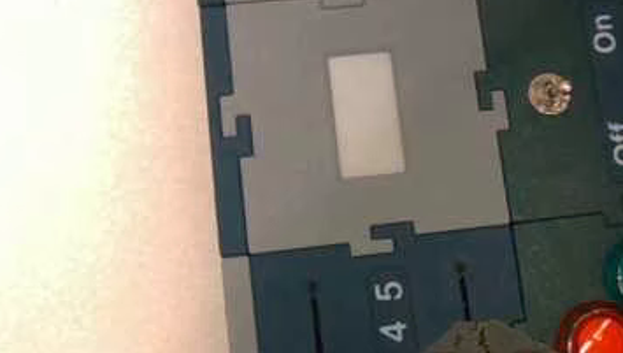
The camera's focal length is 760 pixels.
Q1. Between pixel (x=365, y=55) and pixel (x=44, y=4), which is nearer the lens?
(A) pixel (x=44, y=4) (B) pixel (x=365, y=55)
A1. (B)

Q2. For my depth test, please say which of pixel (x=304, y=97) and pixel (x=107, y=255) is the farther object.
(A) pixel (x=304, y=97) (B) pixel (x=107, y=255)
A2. (B)

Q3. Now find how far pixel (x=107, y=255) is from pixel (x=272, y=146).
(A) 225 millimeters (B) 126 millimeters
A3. (B)

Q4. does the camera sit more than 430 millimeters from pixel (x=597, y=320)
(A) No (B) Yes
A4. (A)

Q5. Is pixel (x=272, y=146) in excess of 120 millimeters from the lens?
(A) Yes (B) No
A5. (A)

